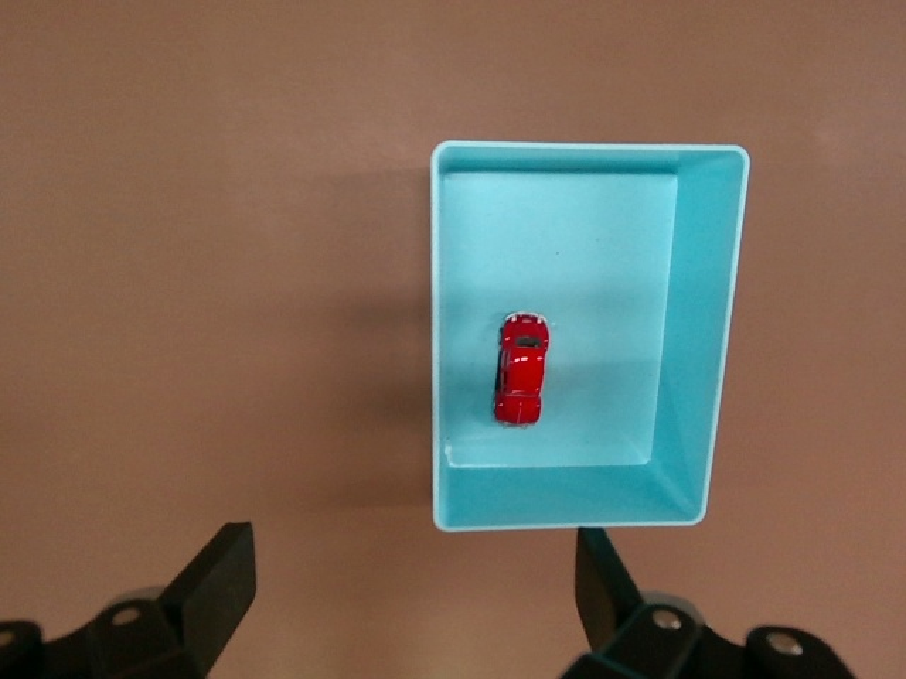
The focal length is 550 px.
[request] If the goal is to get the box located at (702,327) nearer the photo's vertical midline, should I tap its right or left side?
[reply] Right.
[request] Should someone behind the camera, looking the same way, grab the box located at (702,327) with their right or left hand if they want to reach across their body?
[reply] Left.
